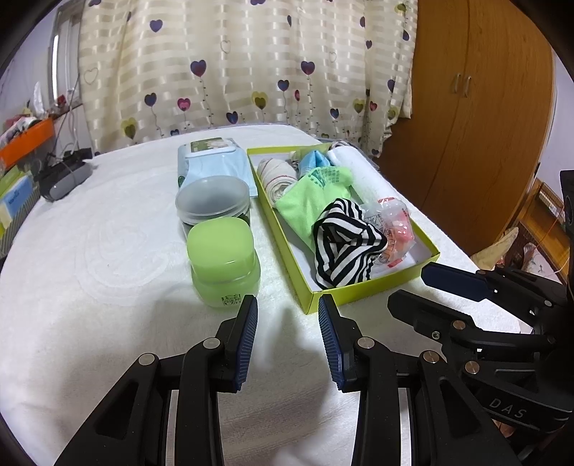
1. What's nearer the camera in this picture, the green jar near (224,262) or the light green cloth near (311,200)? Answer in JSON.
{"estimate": "green jar"}
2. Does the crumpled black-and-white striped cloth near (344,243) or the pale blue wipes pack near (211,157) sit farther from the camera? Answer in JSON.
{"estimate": "pale blue wipes pack"}
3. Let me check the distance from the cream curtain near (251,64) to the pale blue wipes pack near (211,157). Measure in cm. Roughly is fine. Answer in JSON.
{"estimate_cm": 62}
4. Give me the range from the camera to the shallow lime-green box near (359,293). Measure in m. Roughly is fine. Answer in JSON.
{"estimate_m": 0.17}
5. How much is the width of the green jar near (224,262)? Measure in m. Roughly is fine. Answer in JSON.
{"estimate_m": 0.05}
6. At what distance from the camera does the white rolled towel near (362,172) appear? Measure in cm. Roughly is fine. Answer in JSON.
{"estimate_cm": 22}
